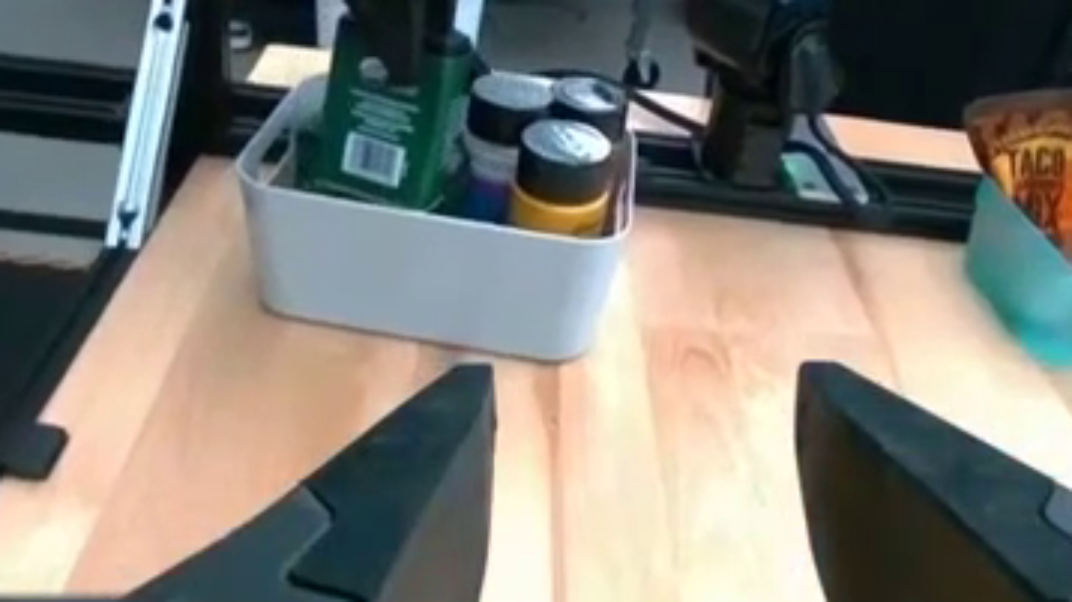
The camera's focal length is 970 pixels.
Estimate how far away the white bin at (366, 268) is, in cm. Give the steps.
Actual span ≈ 18.1 cm
Edges: (242, 185), (621, 259)
Span in pixels = sqrt((621 - 242)^2 + (259 - 185)^2) = 386 px
Depth = focal length * actual span / span in pixels = 970 * 18.1 / 386 = 45.5 cm
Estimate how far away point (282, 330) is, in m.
0.489
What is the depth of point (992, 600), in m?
0.065
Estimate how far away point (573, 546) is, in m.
0.402
